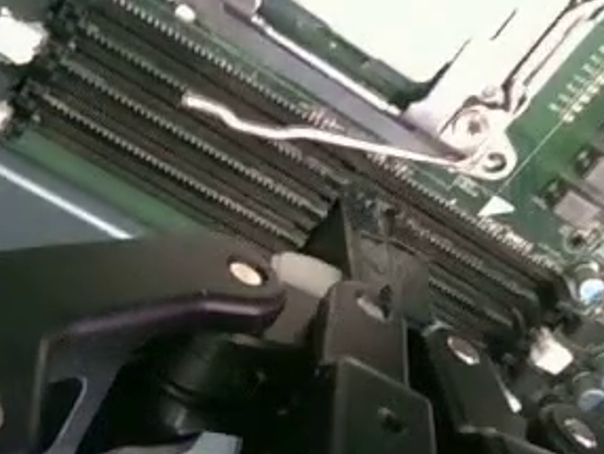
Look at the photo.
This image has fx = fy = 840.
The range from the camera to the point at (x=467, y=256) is 21.3 cm.
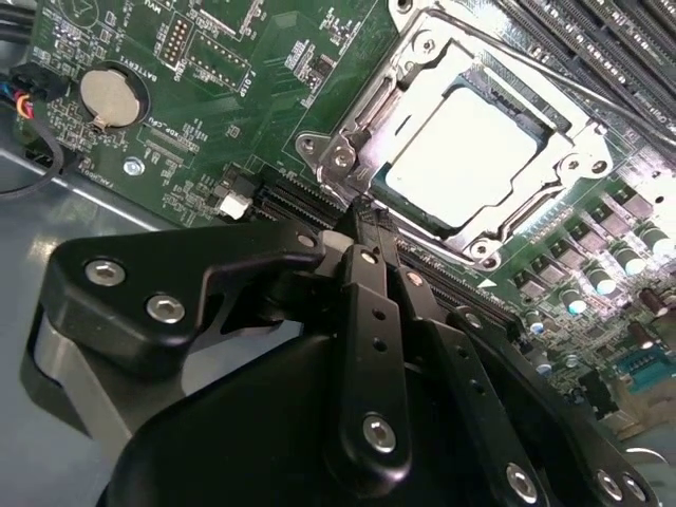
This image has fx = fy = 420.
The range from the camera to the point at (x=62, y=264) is 6.8 cm.
